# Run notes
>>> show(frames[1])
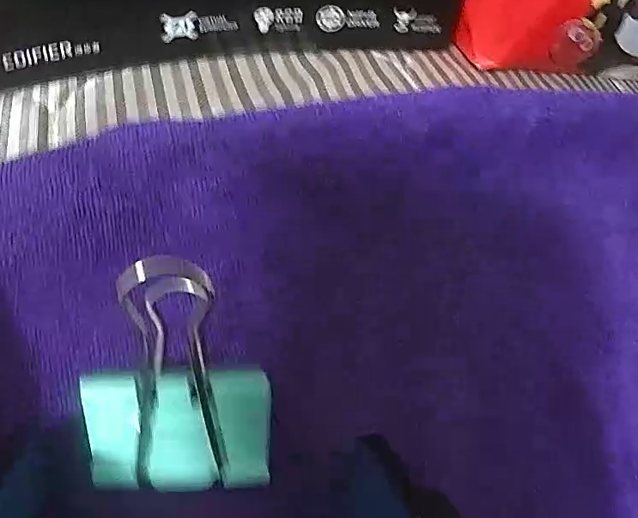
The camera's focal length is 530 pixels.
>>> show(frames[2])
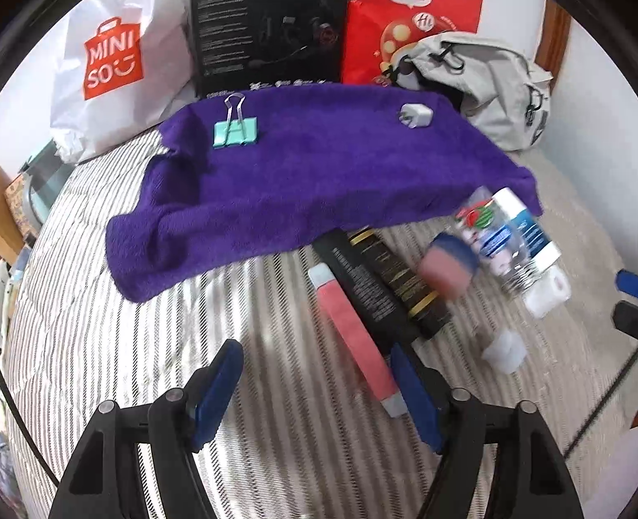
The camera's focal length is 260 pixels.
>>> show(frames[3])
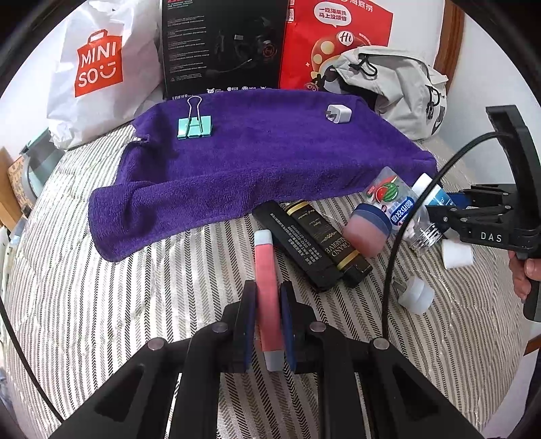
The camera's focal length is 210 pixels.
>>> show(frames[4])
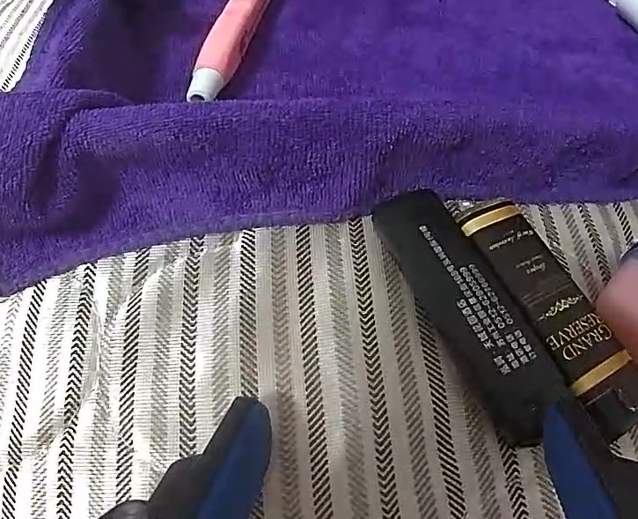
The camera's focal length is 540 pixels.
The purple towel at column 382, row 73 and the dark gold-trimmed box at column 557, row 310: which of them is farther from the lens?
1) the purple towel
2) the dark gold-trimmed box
1
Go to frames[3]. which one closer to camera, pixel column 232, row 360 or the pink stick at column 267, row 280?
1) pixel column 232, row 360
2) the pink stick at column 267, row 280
1
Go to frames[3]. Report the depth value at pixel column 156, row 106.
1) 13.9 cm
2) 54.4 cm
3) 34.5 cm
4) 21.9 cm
4
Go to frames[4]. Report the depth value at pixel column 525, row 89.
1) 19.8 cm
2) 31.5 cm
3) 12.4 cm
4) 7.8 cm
1
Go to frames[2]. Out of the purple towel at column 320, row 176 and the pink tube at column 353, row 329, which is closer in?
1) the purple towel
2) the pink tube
2
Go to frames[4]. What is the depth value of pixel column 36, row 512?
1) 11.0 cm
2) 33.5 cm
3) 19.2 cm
1
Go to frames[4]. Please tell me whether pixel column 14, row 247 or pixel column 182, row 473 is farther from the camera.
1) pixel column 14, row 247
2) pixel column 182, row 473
1
